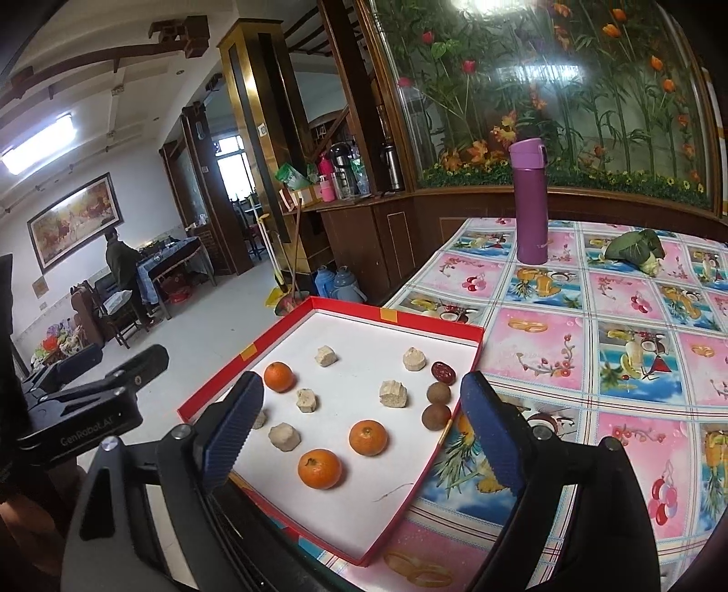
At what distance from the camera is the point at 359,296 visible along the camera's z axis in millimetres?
1762

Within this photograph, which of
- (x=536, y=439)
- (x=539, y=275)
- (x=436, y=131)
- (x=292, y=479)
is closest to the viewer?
(x=536, y=439)

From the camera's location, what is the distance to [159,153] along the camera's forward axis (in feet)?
11.355

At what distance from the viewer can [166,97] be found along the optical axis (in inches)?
90.68

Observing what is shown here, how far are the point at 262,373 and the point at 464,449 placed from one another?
0.823ft

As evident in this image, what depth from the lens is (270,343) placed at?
14.59 inches

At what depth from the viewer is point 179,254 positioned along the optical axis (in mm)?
2993

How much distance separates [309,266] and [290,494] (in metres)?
2.096

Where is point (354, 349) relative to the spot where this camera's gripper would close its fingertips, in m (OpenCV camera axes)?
(-0.009, 0.023, 0.213)

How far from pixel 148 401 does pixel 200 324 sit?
42.52 inches

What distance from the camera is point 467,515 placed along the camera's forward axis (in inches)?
5.89

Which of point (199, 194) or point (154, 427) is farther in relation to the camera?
point (199, 194)

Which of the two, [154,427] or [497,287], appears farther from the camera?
[154,427]

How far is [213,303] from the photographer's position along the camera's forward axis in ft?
9.499

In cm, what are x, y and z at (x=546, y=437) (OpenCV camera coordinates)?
(5.9, 4.3, 6.6)

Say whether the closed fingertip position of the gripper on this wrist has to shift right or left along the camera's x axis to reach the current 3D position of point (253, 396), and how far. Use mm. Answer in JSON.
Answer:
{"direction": "left", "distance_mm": 43}

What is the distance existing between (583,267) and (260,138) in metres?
2.201

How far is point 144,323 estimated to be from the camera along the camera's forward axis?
275.8cm

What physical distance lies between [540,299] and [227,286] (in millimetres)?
3512

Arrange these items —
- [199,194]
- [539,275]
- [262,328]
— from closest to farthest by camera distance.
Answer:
[539,275]
[262,328]
[199,194]

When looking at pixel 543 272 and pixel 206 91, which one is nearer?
pixel 543 272

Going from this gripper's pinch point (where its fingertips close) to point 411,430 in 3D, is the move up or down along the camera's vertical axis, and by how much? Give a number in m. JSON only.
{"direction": "down", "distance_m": 0.080}

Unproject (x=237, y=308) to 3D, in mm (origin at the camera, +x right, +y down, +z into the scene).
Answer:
(-1219, 76, 2592)

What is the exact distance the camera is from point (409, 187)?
1458 millimetres

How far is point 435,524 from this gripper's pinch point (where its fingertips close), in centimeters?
14.0

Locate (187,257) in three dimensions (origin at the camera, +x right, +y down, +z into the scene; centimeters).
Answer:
(-224.0, -55.4, 310.2)

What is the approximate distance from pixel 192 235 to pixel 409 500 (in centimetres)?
465.4
